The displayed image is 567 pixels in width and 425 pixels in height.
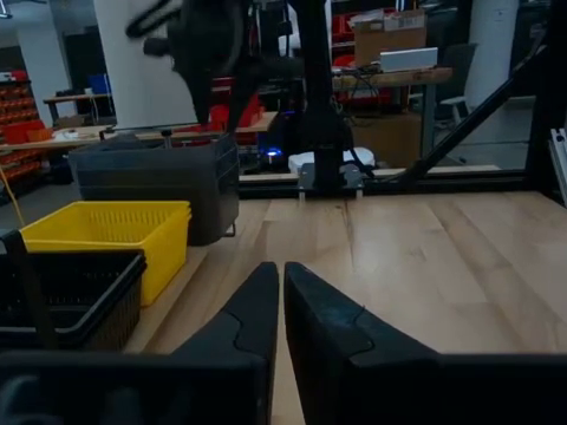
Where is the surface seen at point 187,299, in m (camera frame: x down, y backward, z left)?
(0.100, -0.432, 0.112)

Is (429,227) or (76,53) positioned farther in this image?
(76,53)

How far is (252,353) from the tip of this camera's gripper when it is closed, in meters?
0.052

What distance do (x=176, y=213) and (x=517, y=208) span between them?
548 mm

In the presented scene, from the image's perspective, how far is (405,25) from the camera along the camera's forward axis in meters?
2.368

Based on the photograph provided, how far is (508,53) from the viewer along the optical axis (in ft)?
13.616

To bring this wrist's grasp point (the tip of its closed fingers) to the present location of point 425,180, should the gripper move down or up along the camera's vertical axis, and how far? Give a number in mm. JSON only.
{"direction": "up", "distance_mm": 83}

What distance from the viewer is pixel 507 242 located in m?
0.538

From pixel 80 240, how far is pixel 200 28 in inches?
10.64

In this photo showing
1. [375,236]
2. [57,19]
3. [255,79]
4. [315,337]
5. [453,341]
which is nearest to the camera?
[315,337]

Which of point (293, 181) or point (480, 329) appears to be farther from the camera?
point (293, 181)

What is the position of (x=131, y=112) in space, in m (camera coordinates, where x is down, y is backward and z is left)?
(-0.158, -0.585, 0.240)

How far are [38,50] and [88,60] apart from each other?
62.8 centimetres

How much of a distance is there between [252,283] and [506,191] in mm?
759

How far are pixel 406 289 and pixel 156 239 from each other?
279mm

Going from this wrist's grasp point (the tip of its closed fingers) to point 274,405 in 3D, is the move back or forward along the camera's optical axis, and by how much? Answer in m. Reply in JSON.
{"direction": "forward", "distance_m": 0.179}

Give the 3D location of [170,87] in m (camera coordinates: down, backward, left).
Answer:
(-0.192, -0.578, 0.175)

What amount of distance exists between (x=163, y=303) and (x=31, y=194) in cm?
409.1

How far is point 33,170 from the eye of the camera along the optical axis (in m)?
3.616

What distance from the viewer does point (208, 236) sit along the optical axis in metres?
0.523

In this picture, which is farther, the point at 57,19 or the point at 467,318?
the point at 57,19

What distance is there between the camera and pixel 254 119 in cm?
230.9

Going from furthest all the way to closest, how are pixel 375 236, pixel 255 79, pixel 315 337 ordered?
1. pixel 375 236
2. pixel 255 79
3. pixel 315 337

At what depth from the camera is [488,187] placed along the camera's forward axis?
730 millimetres

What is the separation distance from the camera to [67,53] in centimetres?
400.3

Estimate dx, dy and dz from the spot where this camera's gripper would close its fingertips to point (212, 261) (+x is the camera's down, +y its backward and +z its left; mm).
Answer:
(48, -414, 101)

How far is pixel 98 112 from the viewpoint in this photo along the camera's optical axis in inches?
137.03
